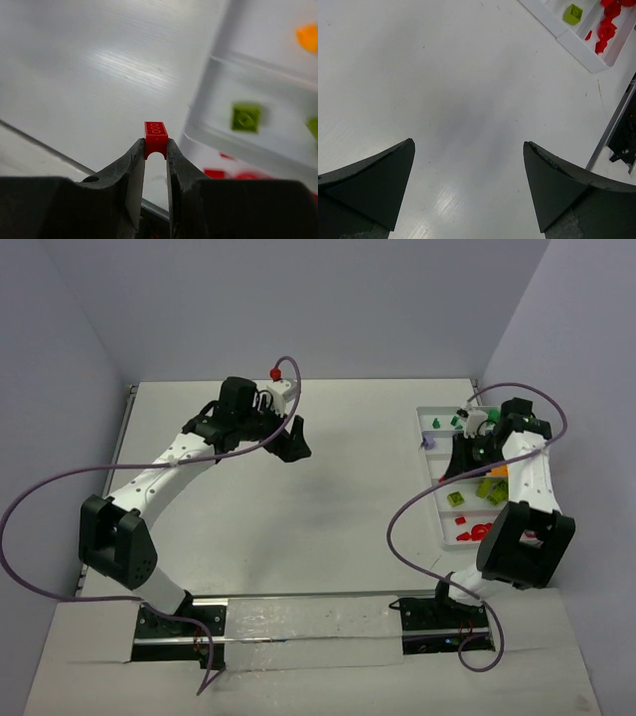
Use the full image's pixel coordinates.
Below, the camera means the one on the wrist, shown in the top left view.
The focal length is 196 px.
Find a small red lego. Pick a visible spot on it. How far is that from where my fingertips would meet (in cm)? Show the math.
Where the fingertips would meet: pixel (156, 142), depth ≈ 14.9 cm
Small red lego: pixel (156, 132), depth ≈ 14.1 cm
Ahead = object depth - fingertip depth = 14.1 - 14.9 = -0.8 cm
Right of the fingertips ≈ 0.0 cm
Down from the fingertips ≈ -0.9 cm
Total distance = √(ahead² + right² + down²) = √((-0.8)² + 0.0² + (-0.9)²) = 1.2 cm
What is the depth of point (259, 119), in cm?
24.8
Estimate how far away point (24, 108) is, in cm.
40.3
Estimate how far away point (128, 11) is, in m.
0.258
